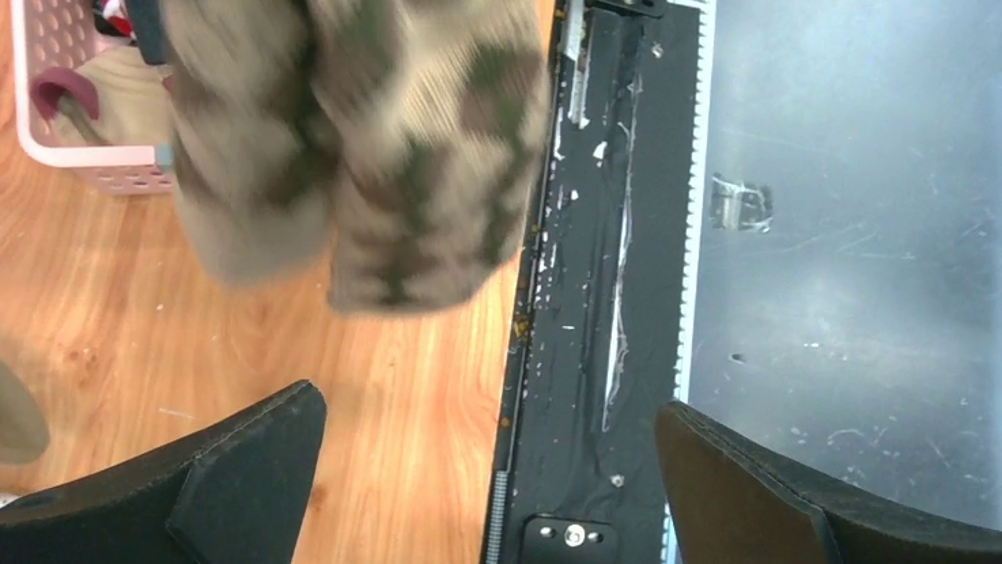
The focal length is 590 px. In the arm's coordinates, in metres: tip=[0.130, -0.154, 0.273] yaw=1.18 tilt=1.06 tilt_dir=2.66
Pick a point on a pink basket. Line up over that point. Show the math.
Pink basket: at (59, 40)
Where the gripper would land: (425, 425)
Offset right in the picture ≈ -0.232 m
Offset up in the picture ≈ 0.218 m
Picture right, in the arm's axes = (cos(yaw), sin(yaw)) = (cos(1.18), sin(1.18)) = (0.381, 0.925)
Picture up, in the arm's axes = (-sin(yaw), cos(yaw)) = (-0.925, 0.381)
Move = offset right × picture right + offset up × picture up = -0.232 × (0.381, 0.925) + 0.218 × (-0.925, 0.381) = (-0.290, -0.132) m
New position = tip + move = (0.130, -0.154) + (-0.290, -0.132) = (-0.160, -0.286) m
Length of the move = √((-0.290)² + (-0.132)²) = 0.319 m
Lined up before moving (within 0.02 m)? 0.319 ≥ 0.02, so no
